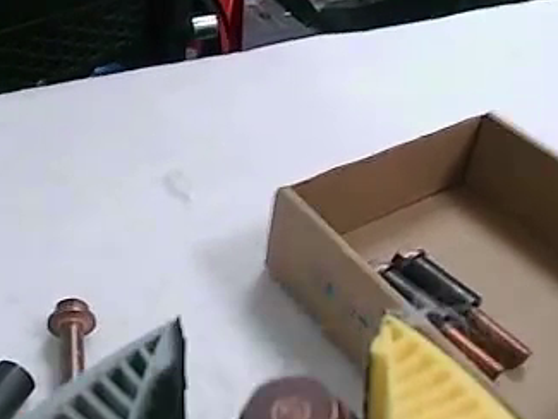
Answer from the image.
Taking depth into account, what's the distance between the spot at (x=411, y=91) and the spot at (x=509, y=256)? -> 18.7 centimetres
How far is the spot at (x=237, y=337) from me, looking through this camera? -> 42.2 centimetres
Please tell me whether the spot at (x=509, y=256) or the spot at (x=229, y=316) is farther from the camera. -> the spot at (x=509, y=256)
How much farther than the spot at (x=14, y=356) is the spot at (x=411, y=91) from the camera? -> 24.3 centimetres
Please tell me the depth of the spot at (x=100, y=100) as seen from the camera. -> 56.8 centimetres
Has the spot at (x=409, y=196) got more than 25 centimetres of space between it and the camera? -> yes
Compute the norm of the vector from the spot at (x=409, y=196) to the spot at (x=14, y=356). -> 26.9 centimetres
